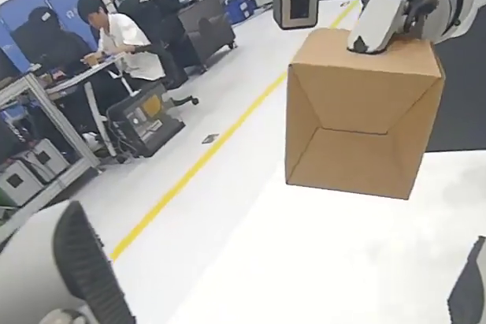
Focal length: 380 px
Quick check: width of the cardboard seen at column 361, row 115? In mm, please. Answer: Just about 84 mm.
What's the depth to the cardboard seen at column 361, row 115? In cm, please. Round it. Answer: Depth: 22 cm.
